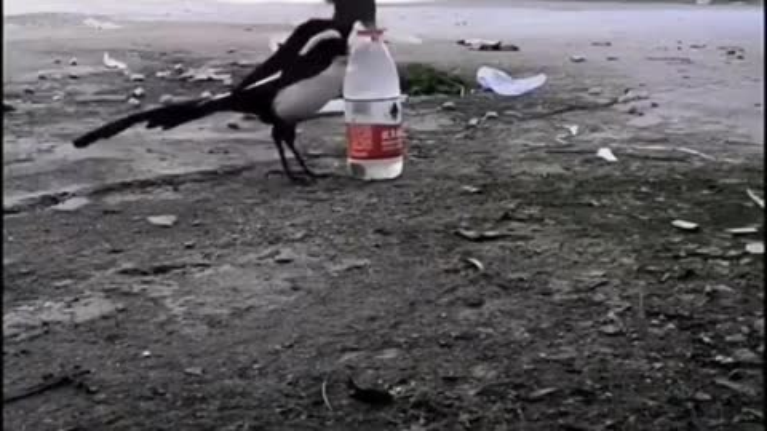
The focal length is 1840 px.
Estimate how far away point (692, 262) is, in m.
1.856
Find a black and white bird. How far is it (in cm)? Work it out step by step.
Position in the image: (269, 90)
Opposite edges: (80, 147), (345, 61)
Size in the image = √((345 − 80)² + (147 − 61)²) = 279 px
Physical size ≈ 33.2 cm
Depth = focal length × physical size ÷ size in the image = 1840 × 33.2 ÷ 279 = 219.0 cm
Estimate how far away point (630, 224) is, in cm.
200.4
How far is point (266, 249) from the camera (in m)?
1.943
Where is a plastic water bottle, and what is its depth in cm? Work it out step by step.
Position in the image: (373, 110)
Opposite edges: (368, 31), (377, 179)
Size in the image = √((377 − 368)² + (179 − 31)²) = 148 px
Physical size ≈ 17.9 cm
Depth = focal length × physical size ÷ size in the image = 1840 × 17.9 ÷ 148 = 222.5 cm
